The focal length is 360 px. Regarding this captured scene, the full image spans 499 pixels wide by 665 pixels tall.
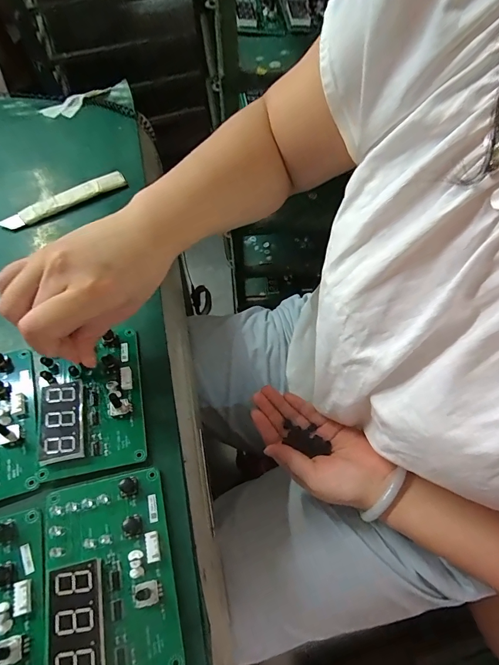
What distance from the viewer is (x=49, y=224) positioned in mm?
403

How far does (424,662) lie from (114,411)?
819mm

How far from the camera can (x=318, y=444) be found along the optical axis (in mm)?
348

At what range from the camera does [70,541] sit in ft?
0.728

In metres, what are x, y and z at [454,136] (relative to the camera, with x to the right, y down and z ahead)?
(0.114, -0.104, 0.209)

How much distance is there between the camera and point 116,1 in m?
1.283

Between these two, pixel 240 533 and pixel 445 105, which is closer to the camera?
pixel 445 105

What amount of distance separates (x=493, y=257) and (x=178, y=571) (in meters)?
0.271

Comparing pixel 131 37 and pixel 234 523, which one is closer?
pixel 234 523

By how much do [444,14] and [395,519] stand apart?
343mm

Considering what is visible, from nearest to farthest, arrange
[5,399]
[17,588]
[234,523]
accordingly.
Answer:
[17,588], [5,399], [234,523]

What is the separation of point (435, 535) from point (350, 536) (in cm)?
8.1

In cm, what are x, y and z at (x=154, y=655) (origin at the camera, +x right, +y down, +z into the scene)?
(-5.5, 19.0, 18.8)

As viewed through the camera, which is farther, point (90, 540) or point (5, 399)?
point (5, 399)

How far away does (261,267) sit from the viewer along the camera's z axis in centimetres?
83.4

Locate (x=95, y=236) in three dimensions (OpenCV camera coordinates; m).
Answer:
(-0.104, -0.061, 0.258)

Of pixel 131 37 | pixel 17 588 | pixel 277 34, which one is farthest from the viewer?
pixel 131 37

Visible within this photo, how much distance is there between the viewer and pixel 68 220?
1.346ft

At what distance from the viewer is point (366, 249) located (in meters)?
0.261

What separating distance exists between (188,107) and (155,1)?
31.5 cm

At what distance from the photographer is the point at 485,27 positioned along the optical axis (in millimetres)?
199

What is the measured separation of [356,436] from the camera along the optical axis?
344mm

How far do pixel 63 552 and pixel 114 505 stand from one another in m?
0.039
